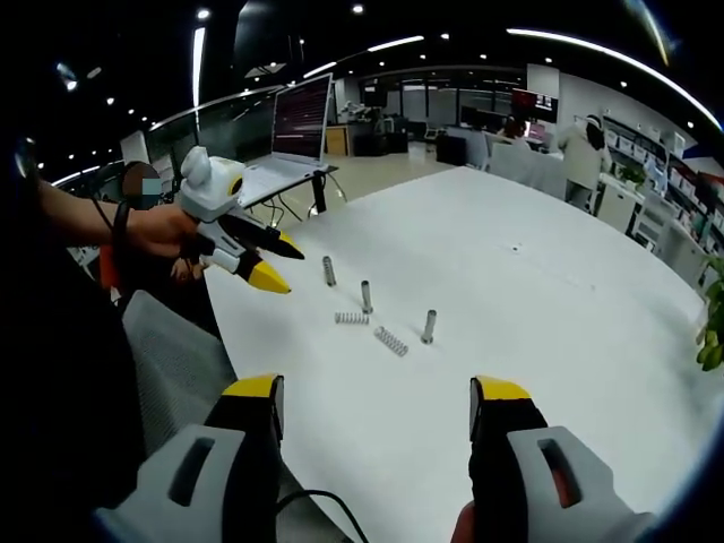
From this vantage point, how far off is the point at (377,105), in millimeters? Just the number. 4398
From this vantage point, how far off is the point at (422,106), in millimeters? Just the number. 4384
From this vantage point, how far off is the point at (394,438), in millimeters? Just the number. 221
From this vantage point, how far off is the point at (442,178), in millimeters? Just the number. 897
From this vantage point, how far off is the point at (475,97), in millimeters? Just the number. 3749
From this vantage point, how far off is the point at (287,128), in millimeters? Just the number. 598
